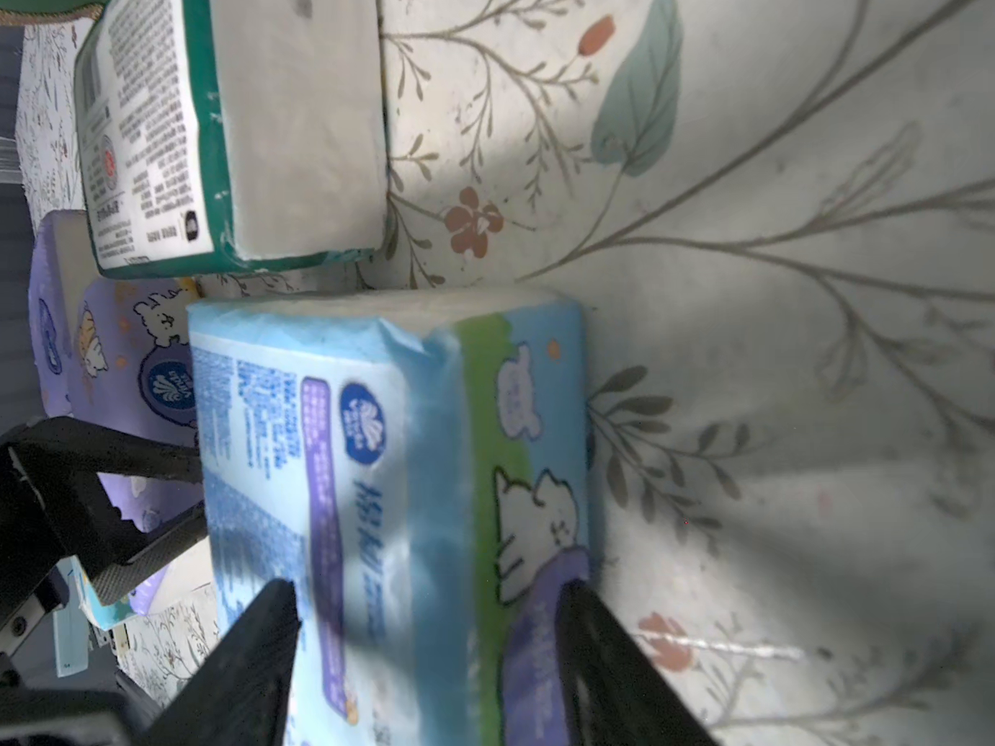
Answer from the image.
Question: Tearing strips off a print of this image starting at its bottom, which of the dark green-and-white tissue pack @ column 284, row 94 or the light blue plastic-wrapped tissue pack @ column 396, row 476 is torn away first?
Options: the dark green-and-white tissue pack | the light blue plastic-wrapped tissue pack
Answer: the light blue plastic-wrapped tissue pack

Question: Using screen coordinates where y increases downward, is the dy needed to move a cursor from the dark green-and-white tissue pack @ column 284, row 94 to the light blue plastic-wrapped tissue pack @ column 396, row 476 negative or positive?
Options: positive | negative
Answer: positive

